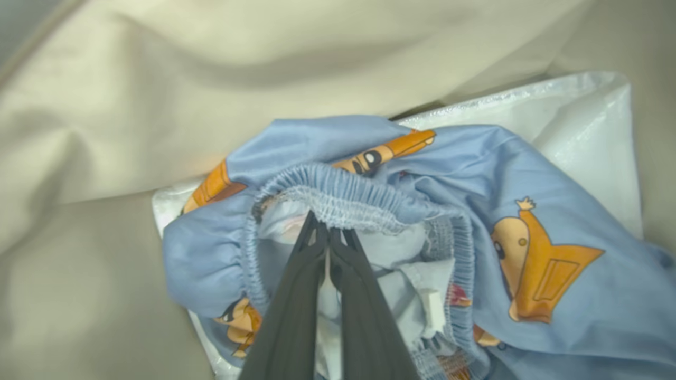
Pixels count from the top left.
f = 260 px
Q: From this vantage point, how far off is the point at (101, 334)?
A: Approximately 13.3 centimeters.
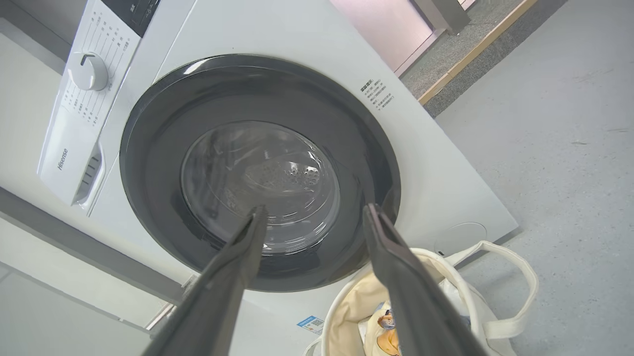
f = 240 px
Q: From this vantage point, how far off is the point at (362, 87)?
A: Approximately 36.3 centimeters.
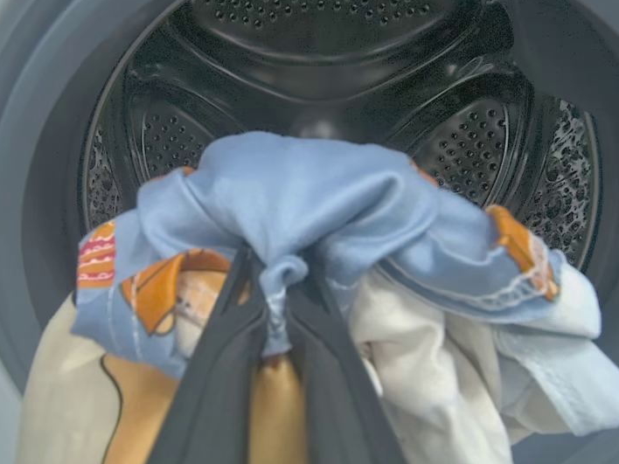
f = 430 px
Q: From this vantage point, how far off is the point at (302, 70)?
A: Approximately 46.0 centimeters.
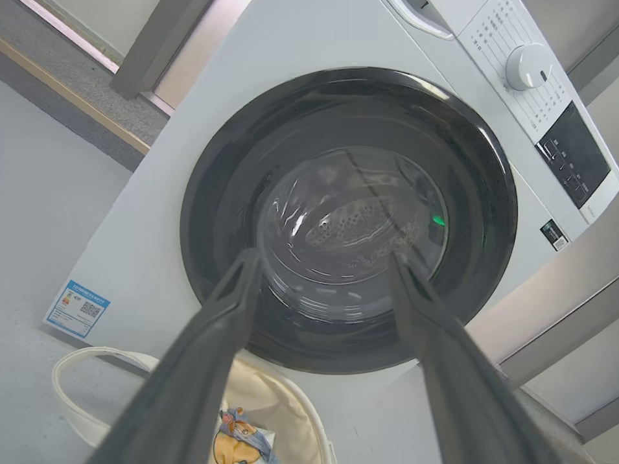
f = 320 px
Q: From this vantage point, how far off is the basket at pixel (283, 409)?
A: Approximately 58.1 centimeters.
